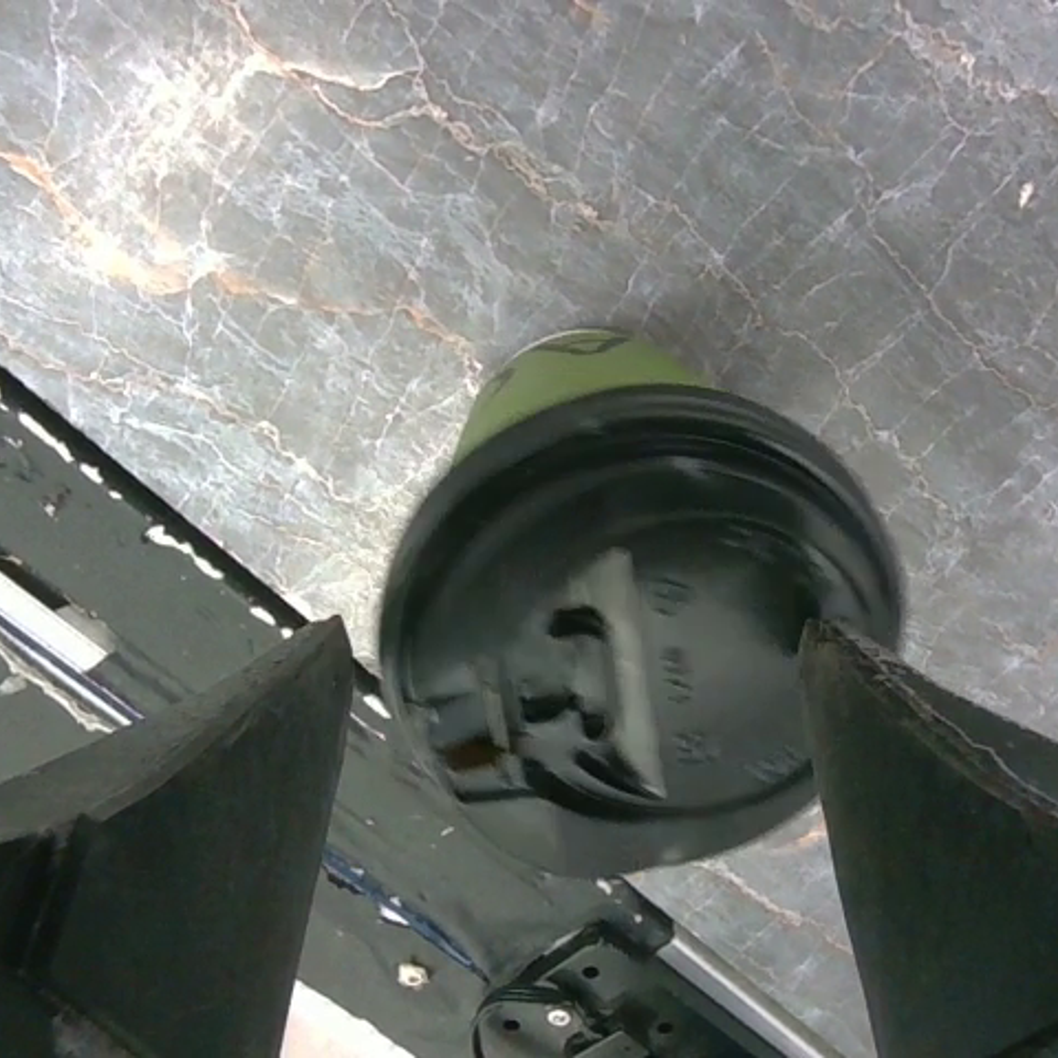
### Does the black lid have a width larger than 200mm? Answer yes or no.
No.

